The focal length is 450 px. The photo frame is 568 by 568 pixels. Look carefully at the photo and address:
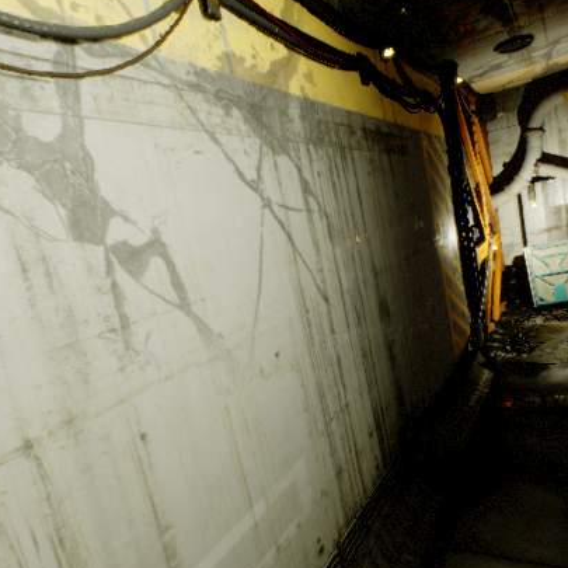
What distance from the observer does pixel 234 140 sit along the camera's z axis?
148 inches

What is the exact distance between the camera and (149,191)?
3.03 m

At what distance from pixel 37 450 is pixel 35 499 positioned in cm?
23

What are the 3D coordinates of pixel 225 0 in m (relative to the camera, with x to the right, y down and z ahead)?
(-0.44, -2.27, 3.76)

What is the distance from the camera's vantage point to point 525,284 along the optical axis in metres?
14.6

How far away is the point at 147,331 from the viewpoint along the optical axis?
2.90 meters

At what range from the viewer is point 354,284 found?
17.2 ft

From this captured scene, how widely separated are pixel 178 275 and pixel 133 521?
150 cm

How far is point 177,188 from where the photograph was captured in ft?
10.6

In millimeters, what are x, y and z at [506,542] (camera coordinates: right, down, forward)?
(2643, 3057, 4927)

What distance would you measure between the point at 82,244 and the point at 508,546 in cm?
543

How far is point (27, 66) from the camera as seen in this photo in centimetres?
251

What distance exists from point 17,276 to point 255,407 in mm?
1936

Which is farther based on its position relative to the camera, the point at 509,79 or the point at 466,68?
the point at 509,79

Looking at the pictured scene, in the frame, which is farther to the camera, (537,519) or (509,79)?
(509,79)

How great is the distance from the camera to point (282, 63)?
447 cm

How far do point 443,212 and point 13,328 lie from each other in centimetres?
812

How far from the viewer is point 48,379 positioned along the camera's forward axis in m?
2.41

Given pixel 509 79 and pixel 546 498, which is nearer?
pixel 546 498

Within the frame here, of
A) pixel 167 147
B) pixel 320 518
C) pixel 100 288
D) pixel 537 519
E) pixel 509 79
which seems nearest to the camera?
pixel 100 288

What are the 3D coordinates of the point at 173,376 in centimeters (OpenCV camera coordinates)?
(-69, 60, 302)

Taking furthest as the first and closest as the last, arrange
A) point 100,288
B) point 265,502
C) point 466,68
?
point 466,68, point 265,502, point 100,288

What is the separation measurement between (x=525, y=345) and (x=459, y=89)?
6.76 m
